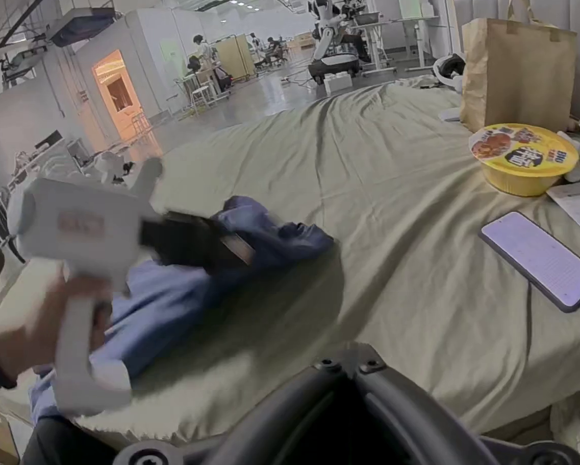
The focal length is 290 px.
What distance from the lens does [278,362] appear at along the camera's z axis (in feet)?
0.947

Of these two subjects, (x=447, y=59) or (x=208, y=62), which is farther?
(x=208, y=62)

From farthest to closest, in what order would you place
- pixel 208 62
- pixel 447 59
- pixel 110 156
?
pixel 208 62, pixel 110 156, pixel 447 59

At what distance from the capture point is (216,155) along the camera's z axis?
2.996 ft

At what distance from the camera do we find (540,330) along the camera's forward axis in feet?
0.642

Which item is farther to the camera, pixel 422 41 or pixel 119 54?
pixel 119 54

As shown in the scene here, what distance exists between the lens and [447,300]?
0.882ft

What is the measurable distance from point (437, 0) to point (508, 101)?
3.577 meters

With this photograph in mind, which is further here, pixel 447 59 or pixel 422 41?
pixel 422 41

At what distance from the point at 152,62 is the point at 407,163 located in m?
7.519

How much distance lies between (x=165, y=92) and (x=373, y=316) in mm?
7598

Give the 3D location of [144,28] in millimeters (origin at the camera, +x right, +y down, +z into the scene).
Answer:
(-3726, -4663, 5337)

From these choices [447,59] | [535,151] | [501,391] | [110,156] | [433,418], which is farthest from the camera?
[110,156]

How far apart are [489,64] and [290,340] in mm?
547

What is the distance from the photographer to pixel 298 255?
378 millimetres

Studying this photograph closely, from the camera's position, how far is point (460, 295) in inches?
10.49

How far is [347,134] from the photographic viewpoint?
0.703 metres

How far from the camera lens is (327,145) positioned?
2.233 feet

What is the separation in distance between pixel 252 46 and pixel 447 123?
7113 mm

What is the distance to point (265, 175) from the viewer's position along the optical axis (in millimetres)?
660

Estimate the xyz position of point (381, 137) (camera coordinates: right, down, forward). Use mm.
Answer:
(207, -222, 625)

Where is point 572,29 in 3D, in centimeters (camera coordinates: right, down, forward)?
(59.3, -46.4, 31.2)

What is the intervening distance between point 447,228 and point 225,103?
5581 millimetres
